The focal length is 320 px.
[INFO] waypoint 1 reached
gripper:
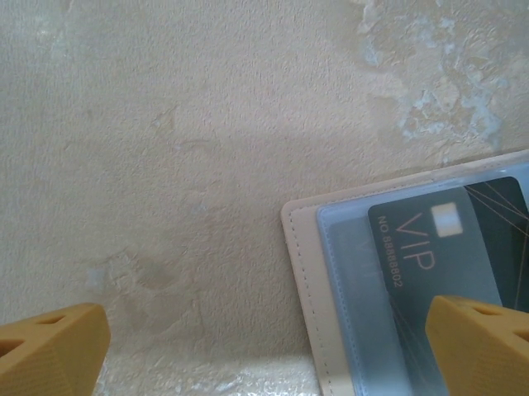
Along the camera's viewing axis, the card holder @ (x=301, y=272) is 12 cm out.
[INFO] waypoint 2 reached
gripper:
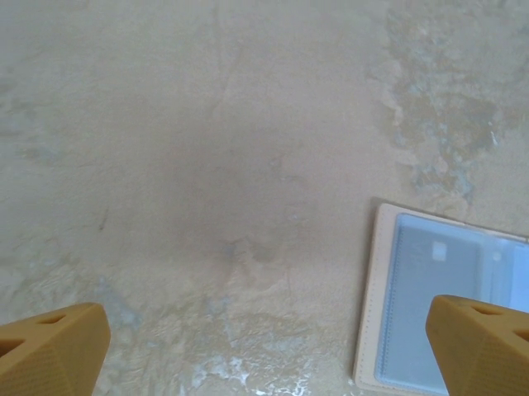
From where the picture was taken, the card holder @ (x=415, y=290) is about 19 cm away.
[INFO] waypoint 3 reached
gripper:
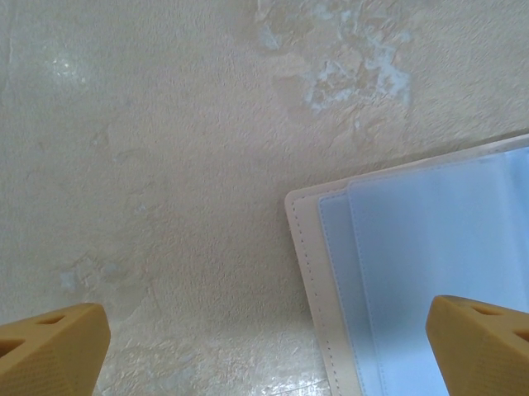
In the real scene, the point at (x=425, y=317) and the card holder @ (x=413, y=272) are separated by 2 cm, point to point.
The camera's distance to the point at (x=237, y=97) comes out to 13 cm.
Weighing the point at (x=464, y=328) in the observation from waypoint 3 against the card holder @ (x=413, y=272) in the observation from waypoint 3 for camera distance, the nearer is the point at (x=464, y=328) in the observation from waypoint 3.
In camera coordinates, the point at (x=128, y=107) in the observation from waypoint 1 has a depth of 12 cm.
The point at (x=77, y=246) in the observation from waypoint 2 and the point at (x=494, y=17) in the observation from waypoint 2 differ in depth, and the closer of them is the point at (x=77, y=246) in the observation from waypoint 2.
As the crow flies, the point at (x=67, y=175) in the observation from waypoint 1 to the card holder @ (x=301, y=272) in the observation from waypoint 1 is 9 cm.
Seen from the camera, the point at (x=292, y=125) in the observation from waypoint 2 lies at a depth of 21 cm.
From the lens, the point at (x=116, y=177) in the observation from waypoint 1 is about 12 cm away.
